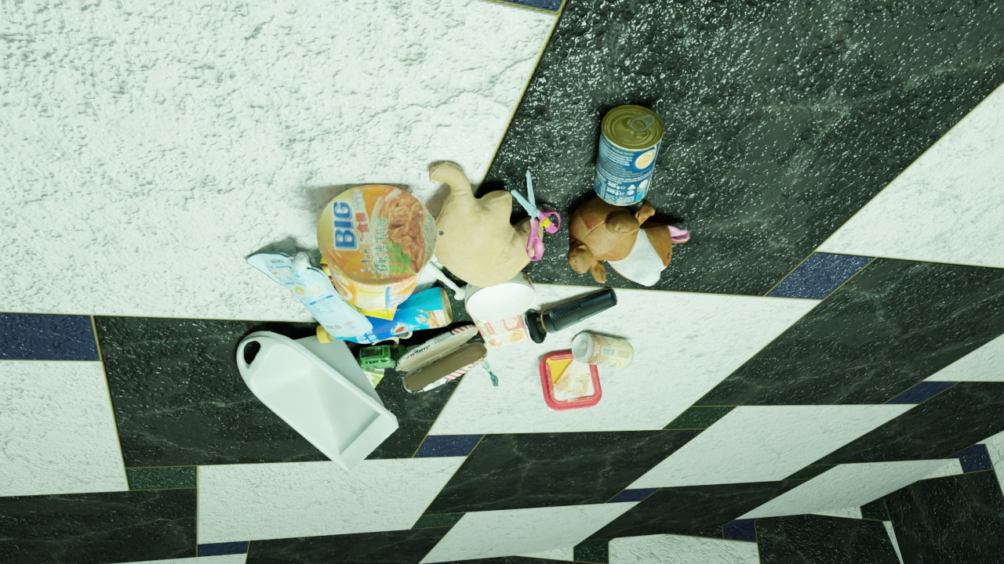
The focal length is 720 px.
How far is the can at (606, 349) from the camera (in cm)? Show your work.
Endpoints: (571, 344), (633, 356)
Physical size ≈ 12.3 cm
Size in the image = √((633 - 571)² + (356 - 344)²) = 63 px
Depth = focal length × physical size / size in the image = 720 × 12.3 / 63 = 140.6 cm
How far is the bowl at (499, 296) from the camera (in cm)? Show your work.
Endpoints: (465, 308), (534, 290)
Physical size ≈ 11.4 cm
Size in the image = √((534 - 465)² + (308 - 290)²) = 71 px
Depth = focal length × physical size / size in the image = 720 × 11.4 / 71 = 115.6 cm
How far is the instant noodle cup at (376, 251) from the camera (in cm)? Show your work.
Endpoints: (377, 183), (378, 317)
Physical size ≈ 17.8 cm
Size in the image = √((378 - 377)² + (317 - 183)²) = 134 px
Depth = focal length × physical size / size in the image = 720 × 17.8 / 134 = 95.6 cm
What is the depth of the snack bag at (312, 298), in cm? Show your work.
Endpoints: (269, 253), (363, 335)
Physical size ≈ 18.5 cm
Size in the image = √((363 - 269)² + (335 - 253)²) = 125 px
Depth = focal length × physical size / size in the image = 720 × 18.5 / 125 = 106.6 cm
